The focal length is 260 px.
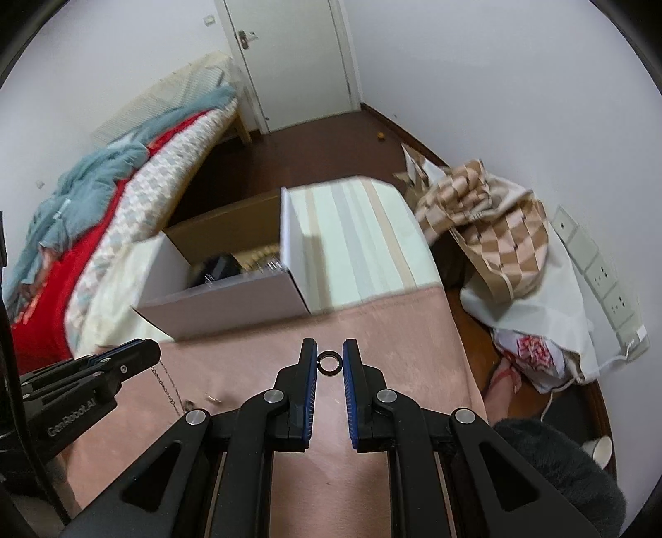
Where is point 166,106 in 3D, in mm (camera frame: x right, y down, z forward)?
(-1345, -1439, 1407)

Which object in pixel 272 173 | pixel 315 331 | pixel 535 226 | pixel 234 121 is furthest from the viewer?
pixel 234 121

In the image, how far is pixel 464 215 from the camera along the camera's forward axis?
55.3cm

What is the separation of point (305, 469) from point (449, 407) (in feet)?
0.402

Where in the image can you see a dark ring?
(330, 361)

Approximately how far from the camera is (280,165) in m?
1.452

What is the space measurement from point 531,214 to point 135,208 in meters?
1.026

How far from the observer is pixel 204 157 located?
1002 millimetres

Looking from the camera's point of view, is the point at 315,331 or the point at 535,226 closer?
the point at 315,331

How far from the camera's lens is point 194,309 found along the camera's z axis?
218 mm

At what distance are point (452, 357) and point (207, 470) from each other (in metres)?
0.197

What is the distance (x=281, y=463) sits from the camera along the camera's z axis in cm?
16.4

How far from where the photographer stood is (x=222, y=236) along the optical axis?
30.0 cm

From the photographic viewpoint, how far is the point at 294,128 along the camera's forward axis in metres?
1.881

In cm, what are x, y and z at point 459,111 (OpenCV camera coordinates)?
(50.0, -65.1, 72.9)

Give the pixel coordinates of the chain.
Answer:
(164, 383)

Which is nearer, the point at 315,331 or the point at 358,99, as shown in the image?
the point at 315,331

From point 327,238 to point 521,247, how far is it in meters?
0.497

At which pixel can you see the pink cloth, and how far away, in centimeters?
(393, 339), 21.3 centimeters

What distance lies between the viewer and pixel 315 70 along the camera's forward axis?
62.23 inches
